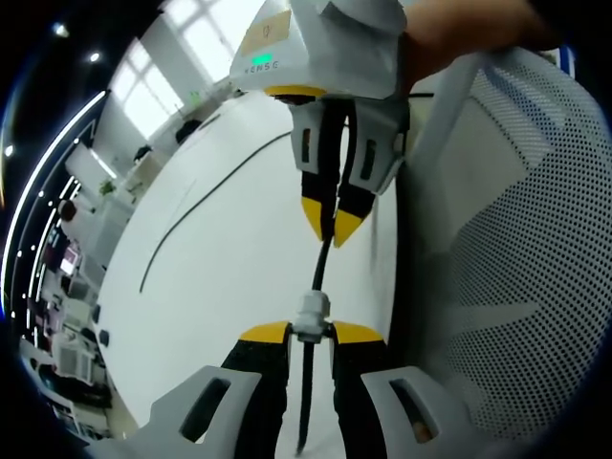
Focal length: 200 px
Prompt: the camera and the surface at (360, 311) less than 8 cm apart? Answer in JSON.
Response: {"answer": false}

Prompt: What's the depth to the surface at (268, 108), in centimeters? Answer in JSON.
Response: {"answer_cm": 70.0}

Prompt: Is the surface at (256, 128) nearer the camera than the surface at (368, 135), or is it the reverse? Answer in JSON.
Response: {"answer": "surface at (368, 135)"}

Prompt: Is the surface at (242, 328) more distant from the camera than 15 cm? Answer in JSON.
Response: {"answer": true}

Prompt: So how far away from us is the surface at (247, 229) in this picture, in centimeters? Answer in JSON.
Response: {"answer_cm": 33.8}

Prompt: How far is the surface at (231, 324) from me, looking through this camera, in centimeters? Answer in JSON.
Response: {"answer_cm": 24.9}

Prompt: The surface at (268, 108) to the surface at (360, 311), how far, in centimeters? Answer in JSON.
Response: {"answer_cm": 79.8}

